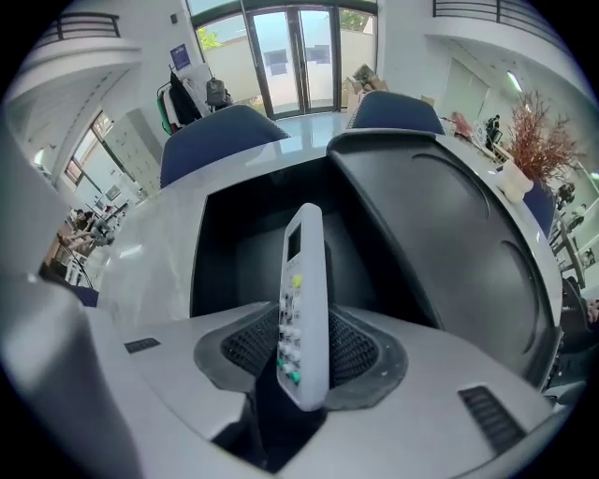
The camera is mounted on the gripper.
[request] What's the camera's distance to pixel x=324, y=119 (inches)? Reply in plain English.
[reply] The camera is separated from pixel x=324, y=119 by 99.8 inches.
[request] Need depth of the remote near x=303, y=290 from the camera. Give it in inches. Reply in plain English.
[reply] From the viewpoint of this photo, the remote near x=303, y=290 is 3.6 inches away.
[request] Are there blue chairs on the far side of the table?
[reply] Yes, there are.
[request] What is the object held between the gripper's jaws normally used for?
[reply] It is normally used to control an appliance from a distance, such as an air conditioner.
[request] What distance is pixel x=183, y=164 from the camera at (inches)? Reply in plain English.
[reply] Measured from the camera, pixel x=183, y=164 is 11.4 inches away.
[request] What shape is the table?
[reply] The table has a rounded, curved edge, though the wide lens bends its outline.
[request] What's the range from the camera to the open black box near x=241, y=244 (inches)? Reply in plain English.
[reply] The open black box near x=241, y=244 has a depth from the camera of 6.0 inches.
